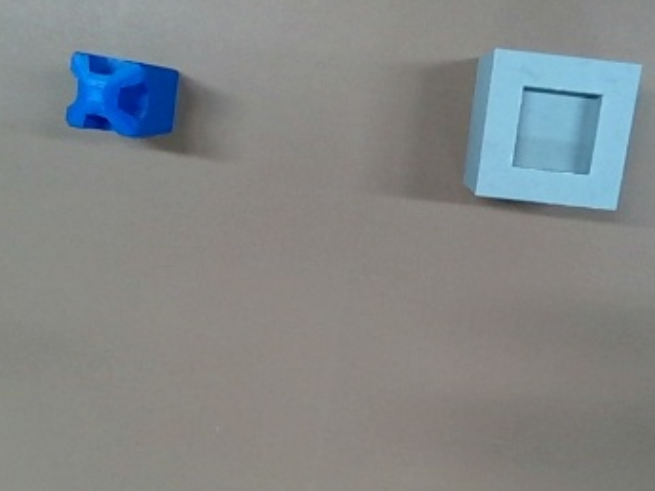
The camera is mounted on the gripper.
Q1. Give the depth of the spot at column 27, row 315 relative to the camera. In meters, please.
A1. Around 0.574 m.

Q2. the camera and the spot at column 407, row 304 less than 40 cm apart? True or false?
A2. false

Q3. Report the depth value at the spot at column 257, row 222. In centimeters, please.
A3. It's 55.0 cm away.

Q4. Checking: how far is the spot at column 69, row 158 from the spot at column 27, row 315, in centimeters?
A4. Just about 12.8 cm.

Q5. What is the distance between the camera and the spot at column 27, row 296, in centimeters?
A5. Roughly 57.2 cm from the viewpoint.

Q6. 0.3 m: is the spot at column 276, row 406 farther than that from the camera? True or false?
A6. true

